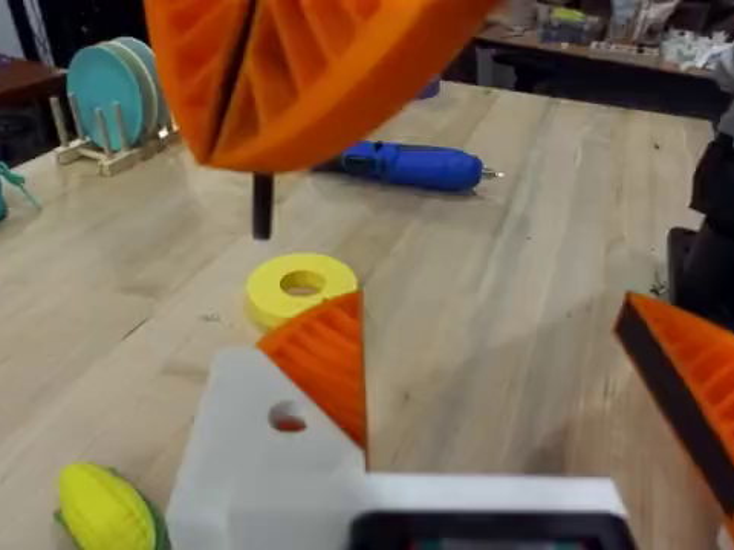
<question>Can you tell how far the small dark screw at (260,207) is from the camera in mm? Leave out the unit.</question>
<answer>133</answer>
<question>what depth is the surface at (211,478) at
Measure in mm. Leave out the unit.</question>
<answer>115</answer>
<question>From this vantage point, how far off is the surface at (669,77) in mm? Leave out the unit.</question>
<answer>1822</answer>
<question>If you measured from the camera, how much farther would the surface at (650,34) be than the surface at (595,378) in mm? Leave out the unit.</question>
<answer>1477</answer>
<question>For my depth test, please say which of the surface at (635,63) and the surface at (375,379) is the farther object.</question>
<answer>surface at (635,63)</answer>
